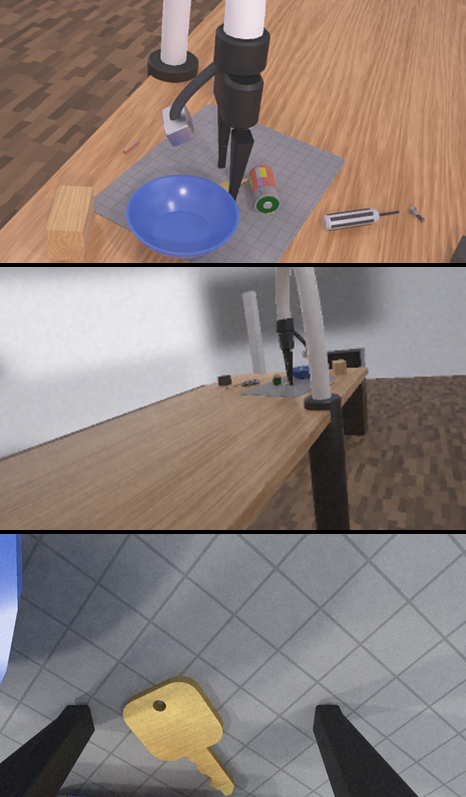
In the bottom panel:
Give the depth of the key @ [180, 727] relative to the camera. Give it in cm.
It's about 10.2 cm away.
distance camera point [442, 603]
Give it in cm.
Depth: 8.7 cm.
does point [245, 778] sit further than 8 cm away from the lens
yes
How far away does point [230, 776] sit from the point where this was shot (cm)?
The depth is 11.5 cm.
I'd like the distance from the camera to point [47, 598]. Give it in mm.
Somewhere near 88 mm.
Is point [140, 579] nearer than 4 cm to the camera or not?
no
